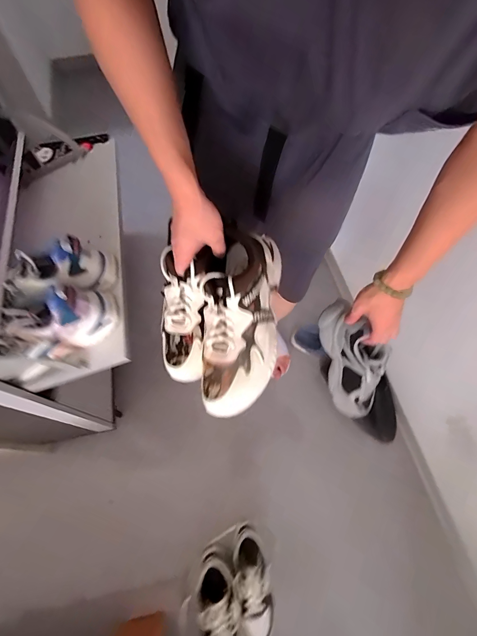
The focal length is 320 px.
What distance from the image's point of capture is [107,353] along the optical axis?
613 mm

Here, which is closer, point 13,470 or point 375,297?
point 375,297

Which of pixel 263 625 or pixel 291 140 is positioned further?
pixel 263 625

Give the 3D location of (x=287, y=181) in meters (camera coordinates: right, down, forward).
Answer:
(0.088, -0.245, 0.579)

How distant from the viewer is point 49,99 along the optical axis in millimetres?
2021

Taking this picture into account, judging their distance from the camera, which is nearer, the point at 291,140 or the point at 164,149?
the point at 164,149

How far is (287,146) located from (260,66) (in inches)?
5.33

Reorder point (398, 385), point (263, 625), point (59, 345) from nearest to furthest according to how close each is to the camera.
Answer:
1. point (59, 345)
2. point (263, 625)
3. point (398, 385)

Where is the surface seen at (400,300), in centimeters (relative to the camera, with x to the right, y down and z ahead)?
(28.1, -3.0, 56.1)

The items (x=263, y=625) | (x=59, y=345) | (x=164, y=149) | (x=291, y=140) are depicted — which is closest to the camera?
(x=164, y=149)

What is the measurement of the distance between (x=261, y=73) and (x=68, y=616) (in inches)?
85.17

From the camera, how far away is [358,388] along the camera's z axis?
70.4 centimetres

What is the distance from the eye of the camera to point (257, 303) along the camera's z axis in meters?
0.460

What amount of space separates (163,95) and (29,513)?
2.023 m

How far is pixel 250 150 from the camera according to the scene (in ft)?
1.785

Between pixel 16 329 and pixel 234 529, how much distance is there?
2.850ft

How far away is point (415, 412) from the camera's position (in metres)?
1.047

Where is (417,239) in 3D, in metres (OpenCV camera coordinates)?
(0.272, -0.120, 0.491)

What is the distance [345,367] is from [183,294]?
398 millimetres

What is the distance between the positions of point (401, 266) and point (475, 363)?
56.3 centimetres

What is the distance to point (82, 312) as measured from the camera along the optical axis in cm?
56.0

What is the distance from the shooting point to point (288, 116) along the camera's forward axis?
1.566 feet

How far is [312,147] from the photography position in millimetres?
536
